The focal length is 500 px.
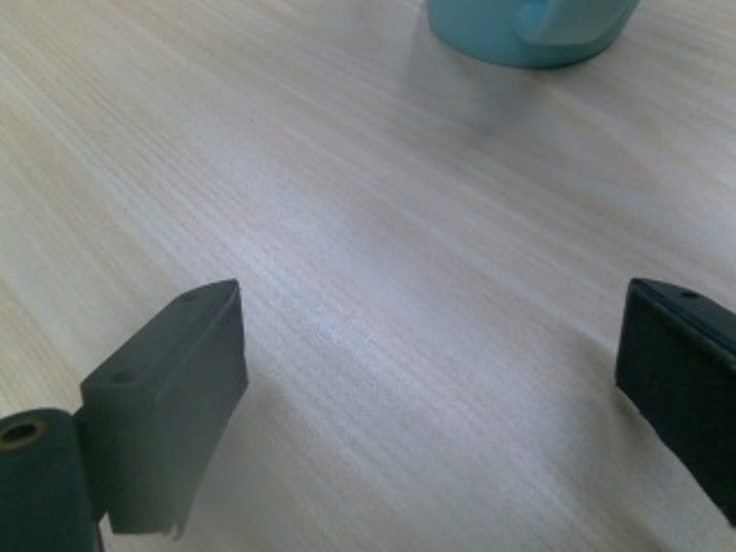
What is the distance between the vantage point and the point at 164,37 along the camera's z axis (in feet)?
0.570

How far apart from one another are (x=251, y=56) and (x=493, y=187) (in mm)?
93

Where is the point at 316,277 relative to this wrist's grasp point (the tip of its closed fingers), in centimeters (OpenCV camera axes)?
(-2.6, -0.6, 1.2)

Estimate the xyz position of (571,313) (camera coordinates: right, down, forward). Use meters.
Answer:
(0.048, 0.009, 0.115)

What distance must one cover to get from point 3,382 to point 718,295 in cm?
16.6

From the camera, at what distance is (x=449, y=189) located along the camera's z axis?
13.4 centimetres

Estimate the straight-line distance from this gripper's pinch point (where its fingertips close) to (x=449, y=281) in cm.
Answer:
1.2

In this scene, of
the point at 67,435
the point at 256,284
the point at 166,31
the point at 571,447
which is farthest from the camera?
the point at 166,31

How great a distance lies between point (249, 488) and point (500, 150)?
0.107 metres

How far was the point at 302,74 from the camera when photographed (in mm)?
160

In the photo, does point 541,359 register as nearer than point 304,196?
Yes

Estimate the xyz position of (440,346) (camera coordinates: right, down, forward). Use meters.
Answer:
(0.017, 0.016, 0.113)

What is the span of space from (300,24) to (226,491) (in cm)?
14.9

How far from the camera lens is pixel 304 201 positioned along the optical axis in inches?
5.33

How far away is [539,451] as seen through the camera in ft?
0.331

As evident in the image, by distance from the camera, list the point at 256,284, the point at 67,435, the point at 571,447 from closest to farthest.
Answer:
the point at 67,435 < the point at 571,447 < the point at 256,284

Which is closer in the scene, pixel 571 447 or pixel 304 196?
pixel 571 447

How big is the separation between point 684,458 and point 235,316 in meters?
0.077

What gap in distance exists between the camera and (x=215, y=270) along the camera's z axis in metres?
0.126

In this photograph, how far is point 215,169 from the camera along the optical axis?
143 millimetres

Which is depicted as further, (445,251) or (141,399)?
(445,251)

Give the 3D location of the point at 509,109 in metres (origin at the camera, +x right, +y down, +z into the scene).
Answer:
(0.042, -0.050, 0.148)

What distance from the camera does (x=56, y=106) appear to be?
159 millimetres

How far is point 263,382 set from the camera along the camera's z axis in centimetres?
11.1

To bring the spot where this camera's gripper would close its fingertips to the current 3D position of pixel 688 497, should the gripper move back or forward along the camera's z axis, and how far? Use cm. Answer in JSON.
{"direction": "back", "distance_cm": 1.7}

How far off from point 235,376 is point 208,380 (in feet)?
0.085

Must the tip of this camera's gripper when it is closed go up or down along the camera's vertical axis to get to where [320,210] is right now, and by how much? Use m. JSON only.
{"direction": "up", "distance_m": 0.024}
